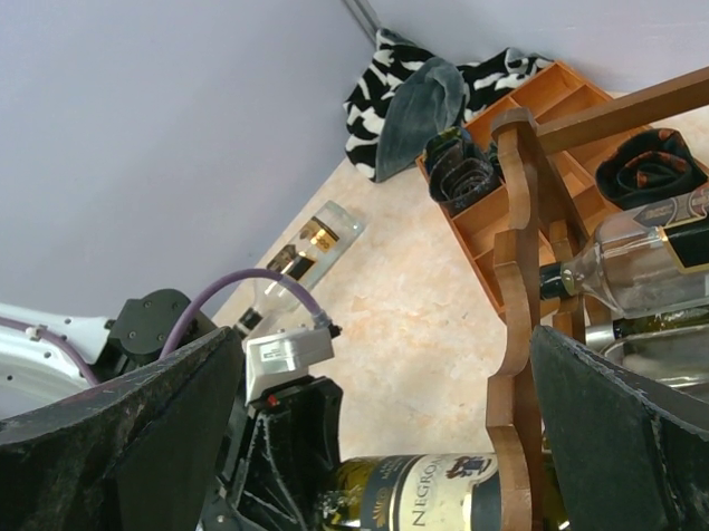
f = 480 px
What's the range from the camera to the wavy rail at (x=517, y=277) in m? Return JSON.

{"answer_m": 0.276}

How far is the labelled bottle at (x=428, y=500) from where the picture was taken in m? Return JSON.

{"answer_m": 0.274}

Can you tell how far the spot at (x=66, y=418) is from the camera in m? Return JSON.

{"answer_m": 0.083}

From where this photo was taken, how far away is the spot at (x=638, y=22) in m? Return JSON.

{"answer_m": 0.569}

